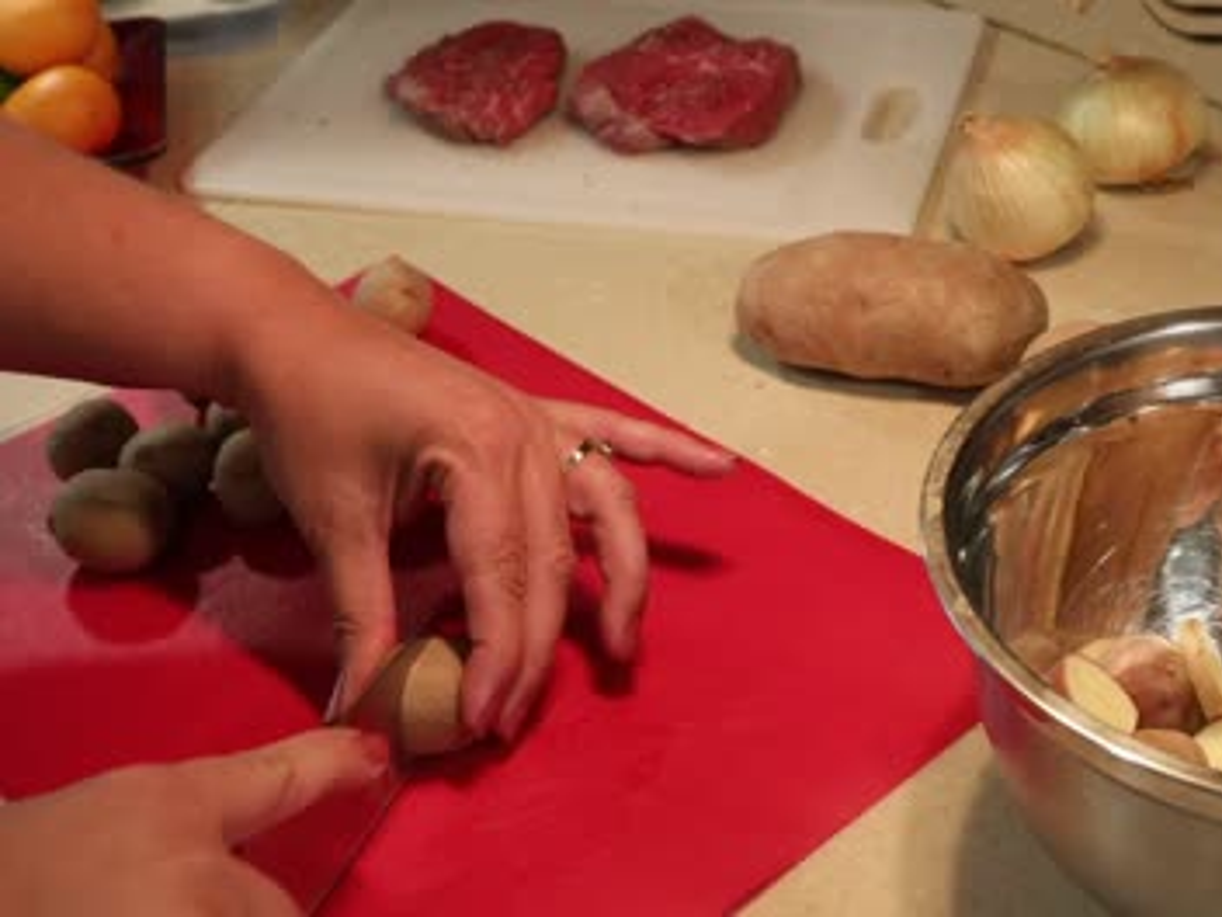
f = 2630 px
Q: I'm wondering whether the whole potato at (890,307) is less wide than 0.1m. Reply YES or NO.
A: YES.
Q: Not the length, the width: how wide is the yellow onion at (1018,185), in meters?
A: 0.068
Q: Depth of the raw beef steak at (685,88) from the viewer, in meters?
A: 1.318
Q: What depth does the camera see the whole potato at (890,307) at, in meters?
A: 1.107
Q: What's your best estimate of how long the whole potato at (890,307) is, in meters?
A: 0.130
